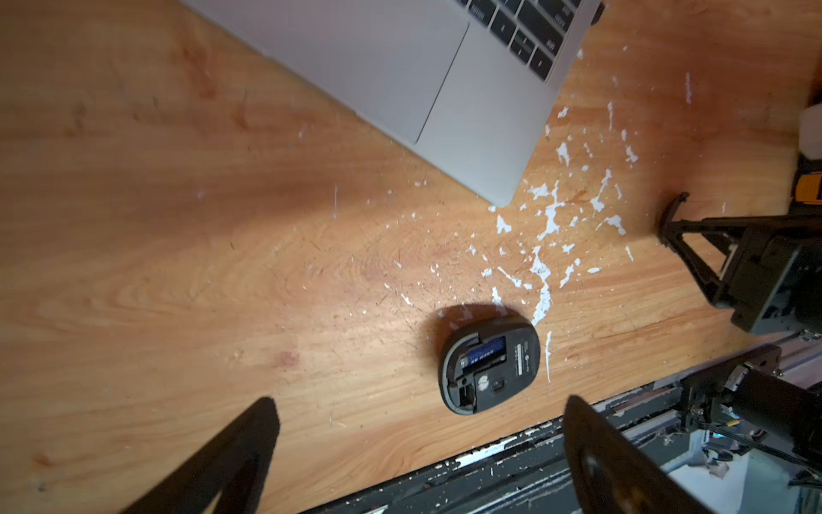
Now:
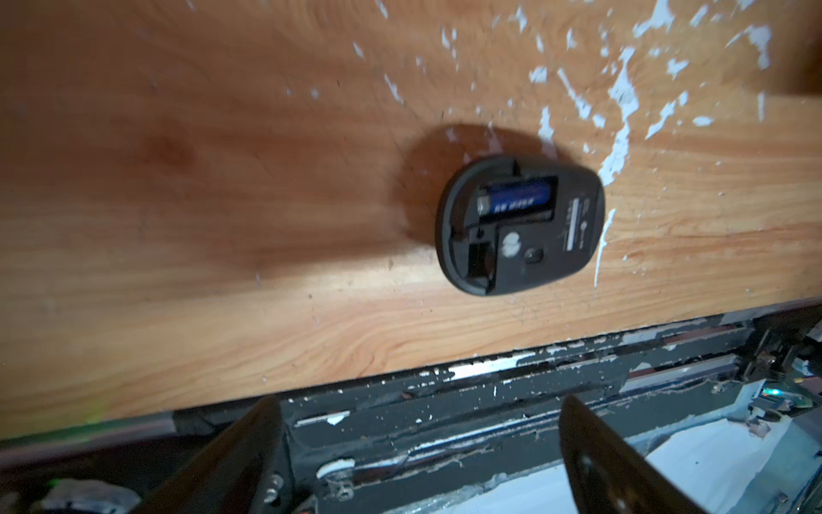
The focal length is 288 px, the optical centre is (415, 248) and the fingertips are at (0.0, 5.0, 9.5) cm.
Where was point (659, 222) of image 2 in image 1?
[583, 332]
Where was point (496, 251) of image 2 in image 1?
[475, 388]
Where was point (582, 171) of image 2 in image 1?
[520, 325]
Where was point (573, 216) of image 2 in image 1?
[519, 354]
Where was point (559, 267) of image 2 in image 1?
[516, 385]
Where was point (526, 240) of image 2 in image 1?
[492, 377]
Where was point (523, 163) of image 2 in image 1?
[483, 336]
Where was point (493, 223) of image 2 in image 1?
[471, 373]
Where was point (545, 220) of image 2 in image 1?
[501, 361]
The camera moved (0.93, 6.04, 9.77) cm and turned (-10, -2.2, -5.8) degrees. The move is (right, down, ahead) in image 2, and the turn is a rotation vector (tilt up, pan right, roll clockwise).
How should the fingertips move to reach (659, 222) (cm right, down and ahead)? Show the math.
Match in image 1: (583, 332)
Lens distortion: small
Corrected for the turn = (583, 332) rotated by (10, 2.2, 5.8) degrees = (584, 297)
Shift in x = 584 - 659 = -75 px
Pixels from centre = 584 - 415 = 169 px
Depth = (focal length * move right - pixels from centre * move ahead) / shift = (288 * 0.93 - 169 * 9.77) / (-75) = (267.84 - 1651.13) / (-75) = -1383.29 / (-75) = 18.4 cm
Right of the camera = (x - centre x) * depth / focal length = (659 - 415) * 18.4 / 288 = 15.6 cm
Down from the camera = (y - centre y) * depth / focal length = (222 - 248) * 18.4 / 288 = -1.7 cm
Offset = (right, down, depth) - fingertips = (15.6, -1.7, 18.4) - (0.0, 5.0, 9.5) = (15.6, -6.7, 8.9) cm
Is that point where the fingertips would close? no
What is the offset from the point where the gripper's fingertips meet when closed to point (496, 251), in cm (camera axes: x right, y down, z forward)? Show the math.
Match in image 1: (475, 388)
Lens distortion: small, but non-square pixels can throw off triangulation
Depth ≈ 12.6 cm
Right of the camera = (x - centre x) * depth / focal length = (496 - 415) * 12.6 / 288 = 3.5 cm
Down from the camera = (y - centre y) * depth / focal length = (251 - 248) * 12.6 / 288 = 0.1 cm
Offset = (right, down, depth) - fingertips = (3.5, 0.1, 12.6) - (0.0, 5.0, 9.5) = (3.5, -4.9, 3.1) cm
Is that point where the fingertips would close? no
